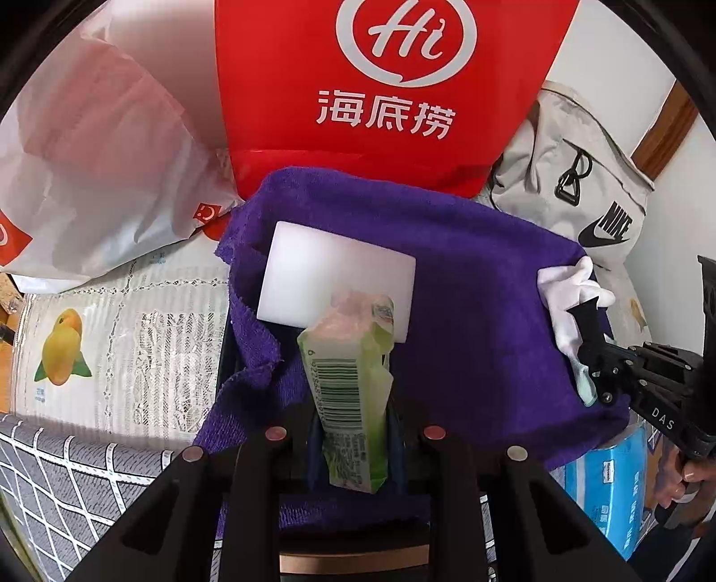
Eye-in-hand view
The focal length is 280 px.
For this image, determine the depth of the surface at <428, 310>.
Approximately 0.189m
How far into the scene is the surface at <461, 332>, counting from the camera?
Approximately 0.186m
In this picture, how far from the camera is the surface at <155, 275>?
Approximately 0.168m
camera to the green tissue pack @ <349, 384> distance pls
Approximately 0.088m
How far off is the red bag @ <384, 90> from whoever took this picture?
Approximately 0.134m
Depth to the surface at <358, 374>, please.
Approximately 0.087m
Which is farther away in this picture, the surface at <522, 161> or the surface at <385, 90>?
The surface at <522, 161>
